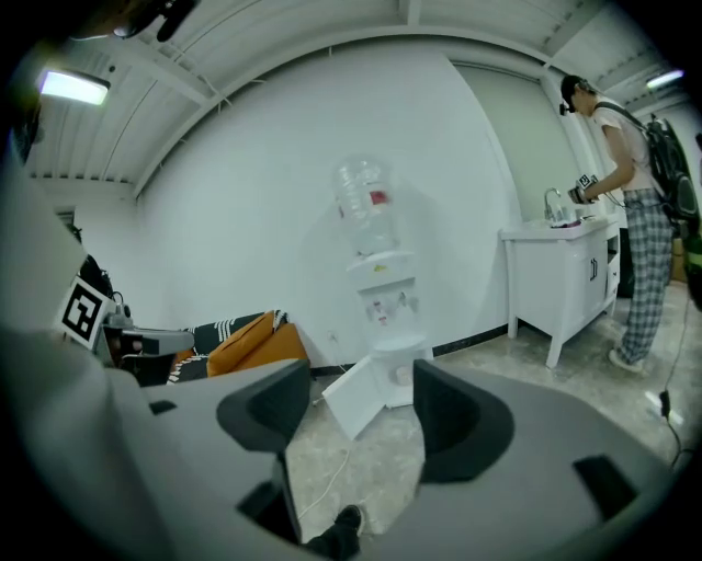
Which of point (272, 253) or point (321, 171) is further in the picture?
point (272, 253)

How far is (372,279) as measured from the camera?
673 mm

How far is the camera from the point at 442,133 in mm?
817

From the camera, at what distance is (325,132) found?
909 mm

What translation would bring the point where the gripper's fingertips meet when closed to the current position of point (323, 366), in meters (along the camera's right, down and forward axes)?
(-0.256, 0.657, 1.133)

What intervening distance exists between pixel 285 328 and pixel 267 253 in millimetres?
557

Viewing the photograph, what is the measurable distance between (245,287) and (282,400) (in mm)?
1421

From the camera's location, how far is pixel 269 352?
85.9cm

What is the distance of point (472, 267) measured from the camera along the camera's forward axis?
96.4cm

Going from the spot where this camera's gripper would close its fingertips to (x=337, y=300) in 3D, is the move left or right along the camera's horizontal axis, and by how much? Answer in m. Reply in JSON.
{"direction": "left", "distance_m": 0.116}

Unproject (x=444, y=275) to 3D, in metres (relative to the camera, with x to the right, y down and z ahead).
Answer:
(0.576, -0.021, 0.998)

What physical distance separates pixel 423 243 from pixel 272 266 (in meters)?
1.04

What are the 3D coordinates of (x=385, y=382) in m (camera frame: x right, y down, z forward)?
(0.162, 0.564, 0.806)

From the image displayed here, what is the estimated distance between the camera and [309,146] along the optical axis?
94.1 cm

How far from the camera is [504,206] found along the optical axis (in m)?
0.85

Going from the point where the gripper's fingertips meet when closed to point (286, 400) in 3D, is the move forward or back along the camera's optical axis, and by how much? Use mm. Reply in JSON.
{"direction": "back", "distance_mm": 46}

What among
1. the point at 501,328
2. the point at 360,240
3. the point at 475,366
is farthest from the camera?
the point at 501,328

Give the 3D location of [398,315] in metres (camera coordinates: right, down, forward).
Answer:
(0.193, 0.162, 0.720)

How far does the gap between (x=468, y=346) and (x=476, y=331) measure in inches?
5.38

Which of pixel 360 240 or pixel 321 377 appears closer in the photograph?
pixel 360 240

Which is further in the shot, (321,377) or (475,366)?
(321,377)

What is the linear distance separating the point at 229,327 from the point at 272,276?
2.140 ft

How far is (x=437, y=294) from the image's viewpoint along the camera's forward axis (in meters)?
1.03

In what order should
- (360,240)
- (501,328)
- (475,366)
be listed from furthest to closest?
1. (501,328)
2. (475,366)
3. (360,240)

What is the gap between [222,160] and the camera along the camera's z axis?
1.03 m

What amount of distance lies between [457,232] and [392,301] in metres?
0.67

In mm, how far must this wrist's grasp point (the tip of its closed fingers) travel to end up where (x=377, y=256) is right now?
611
